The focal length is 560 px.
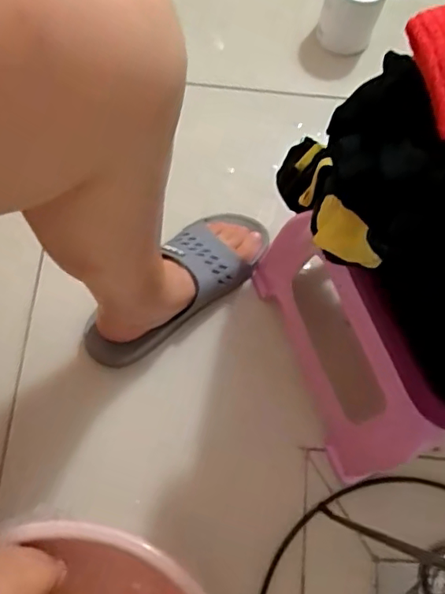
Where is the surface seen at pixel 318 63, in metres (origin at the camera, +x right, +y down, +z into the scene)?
(0.154, -0.376, 0.876)

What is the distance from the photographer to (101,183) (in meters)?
0.349

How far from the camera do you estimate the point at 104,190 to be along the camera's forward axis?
0.355 m

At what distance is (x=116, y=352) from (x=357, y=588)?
1.289ft

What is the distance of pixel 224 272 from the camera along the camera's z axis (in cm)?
67.9

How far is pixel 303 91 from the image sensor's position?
31.96 inches

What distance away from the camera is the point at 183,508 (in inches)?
26.83

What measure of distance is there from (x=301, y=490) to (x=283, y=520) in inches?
1.56

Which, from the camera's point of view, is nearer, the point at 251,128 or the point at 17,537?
the point at 17,537

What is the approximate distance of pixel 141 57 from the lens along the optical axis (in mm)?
275

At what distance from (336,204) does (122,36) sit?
7.89 inches

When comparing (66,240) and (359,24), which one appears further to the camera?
(359,24)

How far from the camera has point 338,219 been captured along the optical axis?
0.402m

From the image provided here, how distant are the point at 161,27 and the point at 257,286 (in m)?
0.491

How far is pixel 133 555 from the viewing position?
1.704 ft

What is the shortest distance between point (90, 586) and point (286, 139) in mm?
607

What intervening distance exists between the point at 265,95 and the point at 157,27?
1.952ft

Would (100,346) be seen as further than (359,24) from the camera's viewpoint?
No

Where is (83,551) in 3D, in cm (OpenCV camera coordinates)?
(-12.5, 22.7, 51.9)

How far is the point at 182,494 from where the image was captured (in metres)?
0.685

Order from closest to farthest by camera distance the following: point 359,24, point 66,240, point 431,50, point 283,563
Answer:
point 431,50, point 66,240, point 283,563, point 359,24

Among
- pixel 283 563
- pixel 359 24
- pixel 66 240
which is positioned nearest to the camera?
pixel 66 240

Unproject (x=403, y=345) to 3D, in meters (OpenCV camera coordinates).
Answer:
(0.141, 0.037, 0.433)
